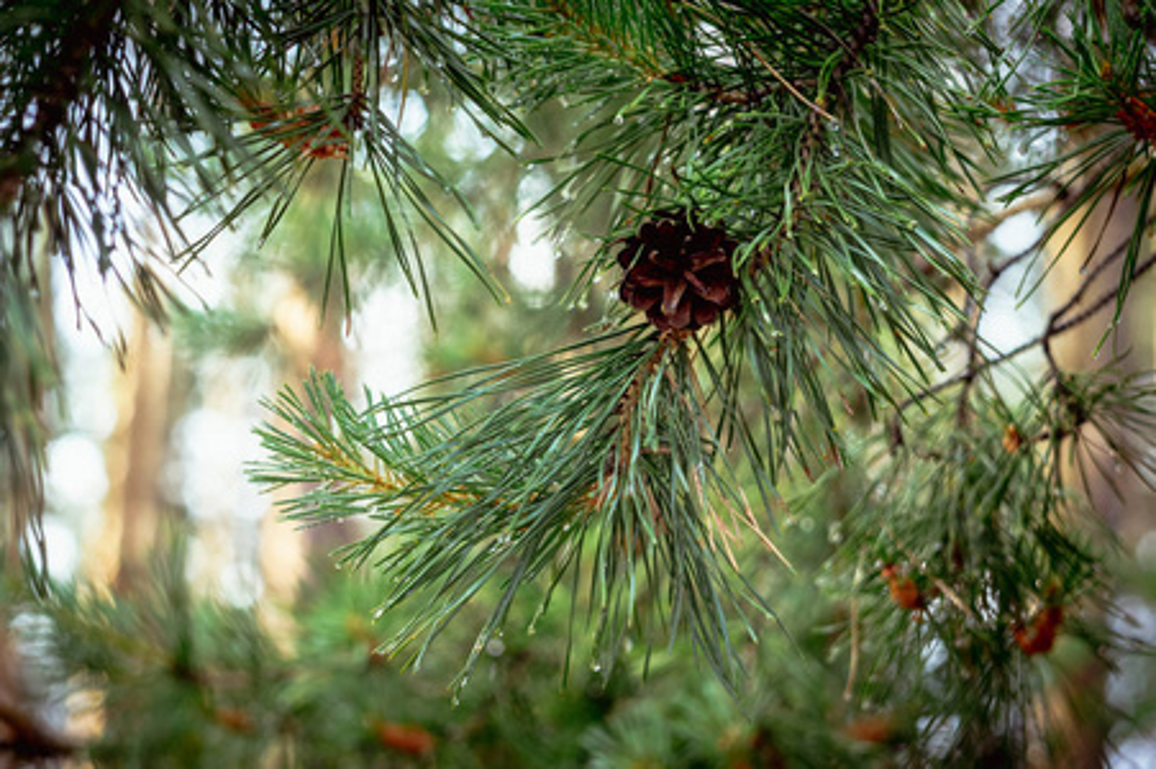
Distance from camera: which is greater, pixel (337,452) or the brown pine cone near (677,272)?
That's pixel (337,452).
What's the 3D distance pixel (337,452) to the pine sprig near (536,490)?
I get 11.4 centimetres.
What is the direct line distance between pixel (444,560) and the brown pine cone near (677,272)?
approx 13.6 centimetres
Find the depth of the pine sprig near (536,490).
48.4 centimetres.
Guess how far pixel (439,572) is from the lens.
It's about 48.9 centimetres away.
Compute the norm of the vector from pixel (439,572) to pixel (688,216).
~15.6 centimetres
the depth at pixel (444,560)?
The depth is 49.5 centimetres.
